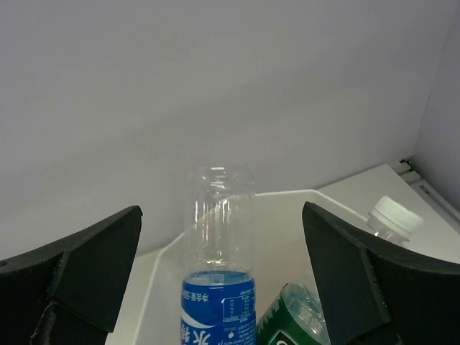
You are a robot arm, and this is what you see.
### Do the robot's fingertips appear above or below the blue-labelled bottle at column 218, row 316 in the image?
In the image, the robot's fingertips are above the blue-labelled bottle at column 218, row 316.

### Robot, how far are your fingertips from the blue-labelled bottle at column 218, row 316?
My estimate: 10.8 cm.

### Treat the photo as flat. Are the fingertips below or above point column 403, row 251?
In the photo, the fingertips are above point column 403, row 251.

